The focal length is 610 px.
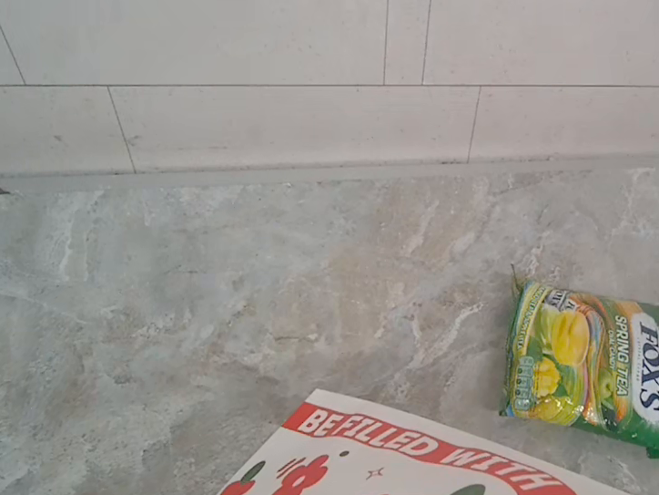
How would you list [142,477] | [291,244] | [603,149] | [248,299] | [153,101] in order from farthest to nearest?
[603,149], [153,101], [291,244], [248,299], [142,477]

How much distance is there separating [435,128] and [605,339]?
0.284 metres

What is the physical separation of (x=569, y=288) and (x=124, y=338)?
1.184ft

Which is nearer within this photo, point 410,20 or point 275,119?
point 410,20

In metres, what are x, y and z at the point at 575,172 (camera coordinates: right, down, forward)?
(0.268, -0.077, 0.633)

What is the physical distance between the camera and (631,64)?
1.953 ft

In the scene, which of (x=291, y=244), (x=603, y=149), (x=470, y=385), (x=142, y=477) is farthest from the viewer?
(x=603, y=149)

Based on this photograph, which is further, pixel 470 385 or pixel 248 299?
pixel 248 299

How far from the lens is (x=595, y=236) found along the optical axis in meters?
0.574

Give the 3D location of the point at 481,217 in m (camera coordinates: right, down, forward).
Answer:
(0.151, -0.027, 0.592)

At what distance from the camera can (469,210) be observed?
1.966ft

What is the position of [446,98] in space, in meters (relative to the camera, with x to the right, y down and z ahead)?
(0.120, -0.138, 0.620)

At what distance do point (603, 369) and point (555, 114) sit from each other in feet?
0.982

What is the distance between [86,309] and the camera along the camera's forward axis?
0.535 m

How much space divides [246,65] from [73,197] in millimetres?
186

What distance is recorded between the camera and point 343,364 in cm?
49.4

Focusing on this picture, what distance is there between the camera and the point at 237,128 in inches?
24.97

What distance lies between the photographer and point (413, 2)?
55.1cm

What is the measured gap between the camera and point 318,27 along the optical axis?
1.854 ft

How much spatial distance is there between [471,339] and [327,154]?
249 millimetres

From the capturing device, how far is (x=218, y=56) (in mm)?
583

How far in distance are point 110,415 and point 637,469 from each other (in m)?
0.395

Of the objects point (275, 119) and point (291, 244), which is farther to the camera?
point (275, 119)
